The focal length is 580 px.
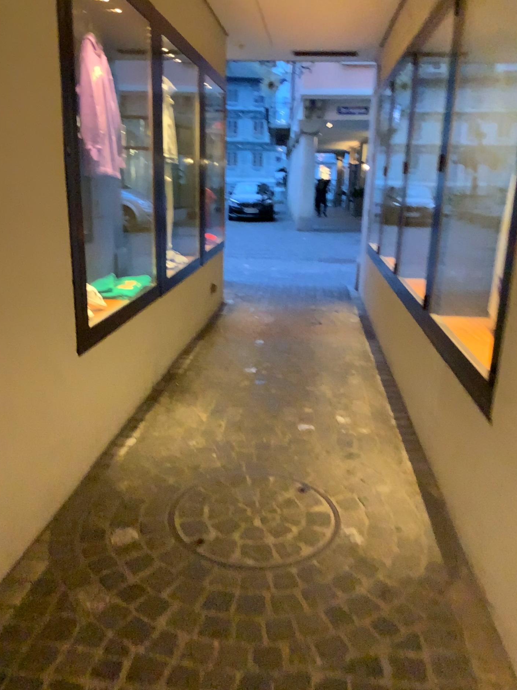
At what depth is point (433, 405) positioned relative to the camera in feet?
8.06

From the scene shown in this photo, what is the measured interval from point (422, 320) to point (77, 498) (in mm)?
1637

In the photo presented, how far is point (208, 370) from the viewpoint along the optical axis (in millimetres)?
3947

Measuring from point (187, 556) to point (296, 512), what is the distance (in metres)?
0.49

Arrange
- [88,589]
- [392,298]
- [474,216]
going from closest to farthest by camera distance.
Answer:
[88,589]
[474,216]
[392,298]

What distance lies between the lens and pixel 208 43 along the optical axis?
451cm

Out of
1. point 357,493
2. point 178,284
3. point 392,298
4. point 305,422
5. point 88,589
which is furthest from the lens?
point 178,284

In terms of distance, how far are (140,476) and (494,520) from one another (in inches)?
56.5

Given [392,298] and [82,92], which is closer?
[82,92]

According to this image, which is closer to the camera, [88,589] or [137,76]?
[88,589]

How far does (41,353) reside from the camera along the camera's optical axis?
6.75 ft

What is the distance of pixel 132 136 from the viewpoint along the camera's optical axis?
337 centimetres

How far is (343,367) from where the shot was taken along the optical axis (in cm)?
398

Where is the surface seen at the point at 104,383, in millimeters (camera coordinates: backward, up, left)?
(-2767, -184, 732)

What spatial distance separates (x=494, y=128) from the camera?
2631mm

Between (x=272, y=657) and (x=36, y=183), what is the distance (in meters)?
1.64

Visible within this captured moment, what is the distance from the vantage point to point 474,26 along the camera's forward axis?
2.58 meters

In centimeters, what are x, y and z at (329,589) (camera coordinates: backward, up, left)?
(-185, -77, -22)

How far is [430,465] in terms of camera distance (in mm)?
2517

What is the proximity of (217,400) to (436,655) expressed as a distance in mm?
2024

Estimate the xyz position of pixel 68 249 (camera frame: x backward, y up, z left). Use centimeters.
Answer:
(-224, 37, 73)

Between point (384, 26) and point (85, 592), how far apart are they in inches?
185

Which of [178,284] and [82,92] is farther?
[178,284]
